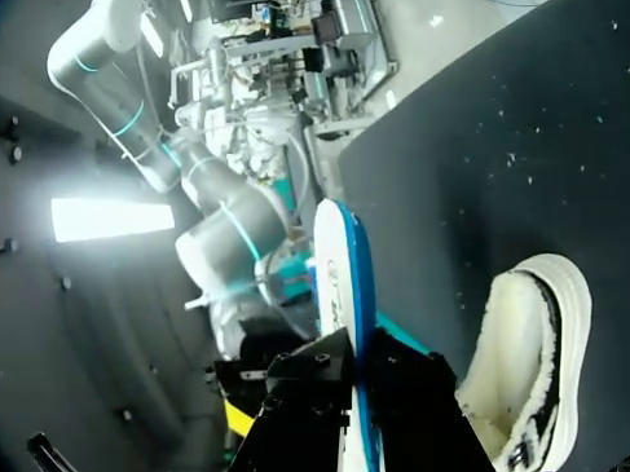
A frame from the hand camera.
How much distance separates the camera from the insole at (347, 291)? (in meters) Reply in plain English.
Estimated at 0.11 m.
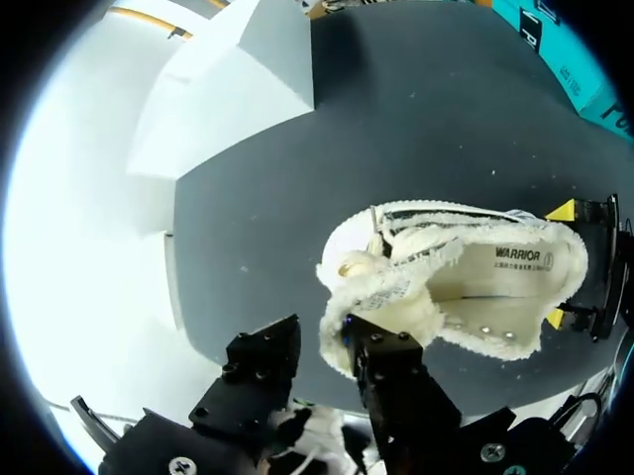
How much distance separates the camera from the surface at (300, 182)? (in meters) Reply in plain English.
Estimated at 0.24 m.
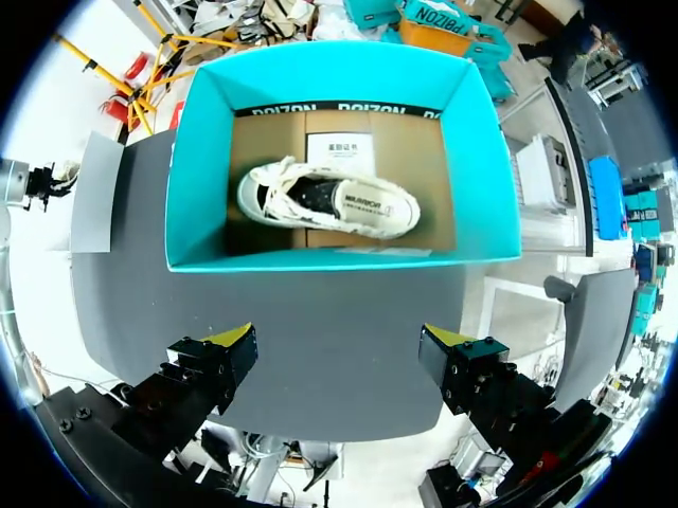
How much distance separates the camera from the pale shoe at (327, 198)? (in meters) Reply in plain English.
Estimated at 0.26 m.
